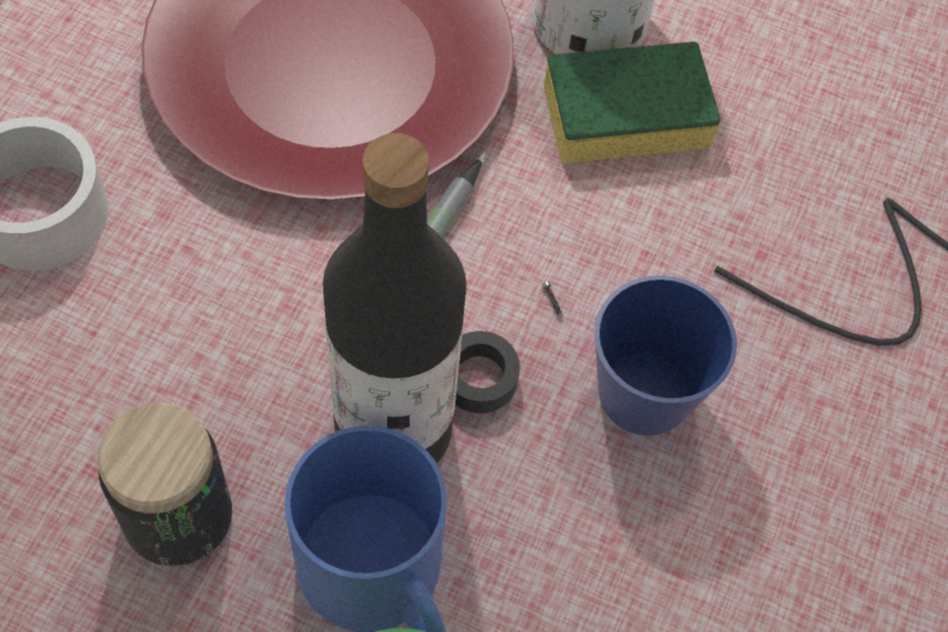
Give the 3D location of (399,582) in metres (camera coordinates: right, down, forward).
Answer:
(-0.041, 0.146, 0.765)

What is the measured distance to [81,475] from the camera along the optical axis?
875mm

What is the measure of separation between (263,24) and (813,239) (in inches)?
17.07

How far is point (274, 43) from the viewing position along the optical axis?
103.7cm

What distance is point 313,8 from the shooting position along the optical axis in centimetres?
105.5

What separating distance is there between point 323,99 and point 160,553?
362mm

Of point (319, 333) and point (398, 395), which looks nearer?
point (398, 395)

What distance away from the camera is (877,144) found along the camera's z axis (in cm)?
102.9

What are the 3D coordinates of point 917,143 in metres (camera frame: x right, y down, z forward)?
(0.327, -0.127, 1.031)

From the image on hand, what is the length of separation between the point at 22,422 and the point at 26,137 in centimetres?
19.8

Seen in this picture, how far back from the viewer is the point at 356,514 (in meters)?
0.868

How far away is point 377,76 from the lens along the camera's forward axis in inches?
40.49

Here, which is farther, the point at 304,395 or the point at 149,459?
the point at 304,395

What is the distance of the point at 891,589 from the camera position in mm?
868

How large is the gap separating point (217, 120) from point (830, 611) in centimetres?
53.1

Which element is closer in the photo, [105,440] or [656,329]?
[105,440]

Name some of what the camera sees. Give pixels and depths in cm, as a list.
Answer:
- cup [661,352]: 92.8 cm

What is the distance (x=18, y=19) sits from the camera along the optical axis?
3.413 feet
